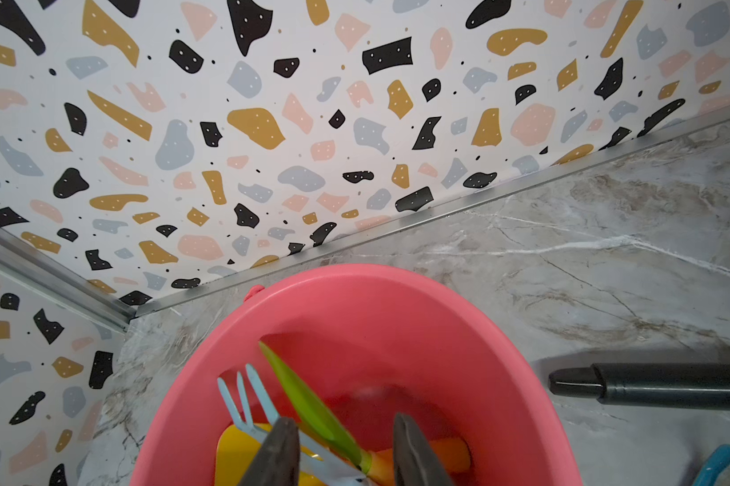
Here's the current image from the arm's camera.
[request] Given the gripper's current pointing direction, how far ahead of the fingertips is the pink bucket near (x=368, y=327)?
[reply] 119 mm
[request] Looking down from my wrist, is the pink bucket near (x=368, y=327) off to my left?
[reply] no
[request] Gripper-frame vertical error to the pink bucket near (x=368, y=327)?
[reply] 56 mm down
